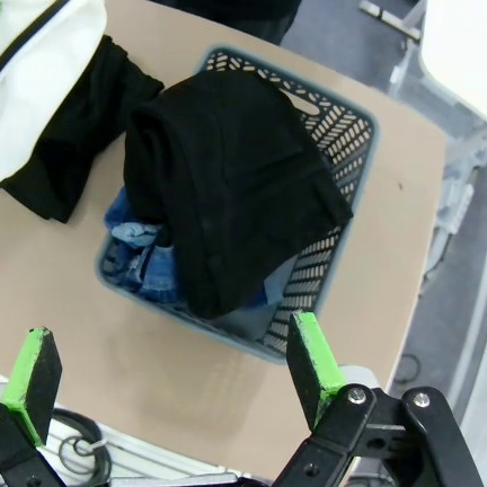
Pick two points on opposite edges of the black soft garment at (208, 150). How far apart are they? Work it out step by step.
Actual size ≈ 19.8 cm
Edge pixels: (171, 88), (277, 266)
Size in pixels = √((277 − 171)² + (266 − 88)²) = 207 px
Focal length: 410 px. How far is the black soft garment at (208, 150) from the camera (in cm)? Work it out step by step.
Depth = focal length × actual size / size in pixels = 410 × 19.8 / 207 = 39.2 cm
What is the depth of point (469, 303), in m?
1.453
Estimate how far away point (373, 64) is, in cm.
165.5
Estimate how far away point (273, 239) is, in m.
0.395
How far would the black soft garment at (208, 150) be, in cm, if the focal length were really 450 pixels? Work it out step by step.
Depth = focal length × actual size / size in pixels = 450 × 19.8 / 207 = 43.0 cm
